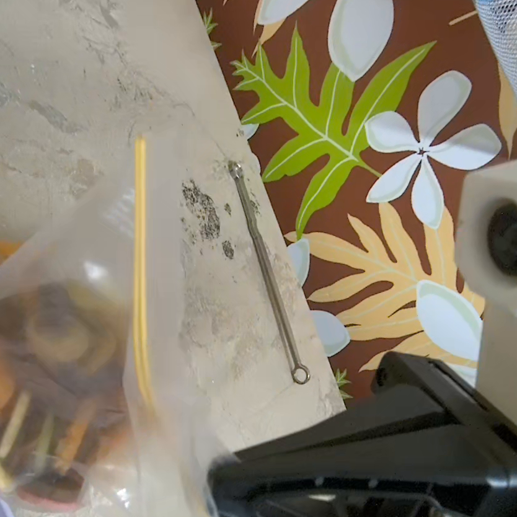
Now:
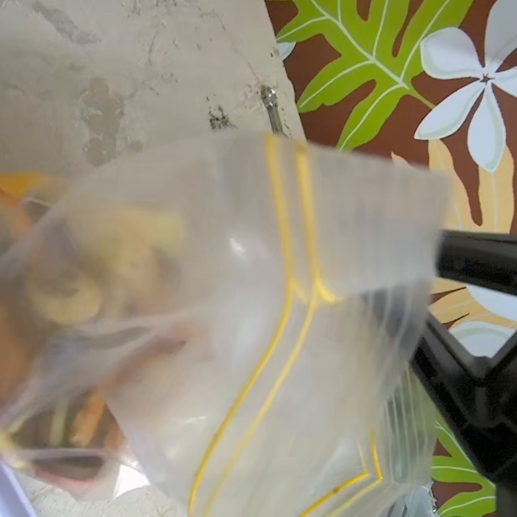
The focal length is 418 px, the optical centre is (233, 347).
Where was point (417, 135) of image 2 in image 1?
[368, 199]
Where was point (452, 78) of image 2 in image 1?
[393, 151]
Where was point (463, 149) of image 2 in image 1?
[408, 210]
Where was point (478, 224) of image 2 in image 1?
[428, 274]
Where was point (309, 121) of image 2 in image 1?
[273, 189]
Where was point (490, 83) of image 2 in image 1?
[425, 155]
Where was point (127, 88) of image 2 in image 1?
[109, 167]
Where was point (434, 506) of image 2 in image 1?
out of view
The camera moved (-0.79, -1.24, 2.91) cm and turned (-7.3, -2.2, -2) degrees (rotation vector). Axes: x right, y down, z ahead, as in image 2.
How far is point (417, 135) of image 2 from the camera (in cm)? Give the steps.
Same point in image 1: (368, 199)
Lens distortion: small, but non-square pixels can throw off triangulation
Estimated depth ≈ 47.2 cm
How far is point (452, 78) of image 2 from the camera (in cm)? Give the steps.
Same point in image 1: (393, 151)
Lens distortion: small, but non-square pixels can throw off triangulation
Estimated depth ≈ 43.6 cm
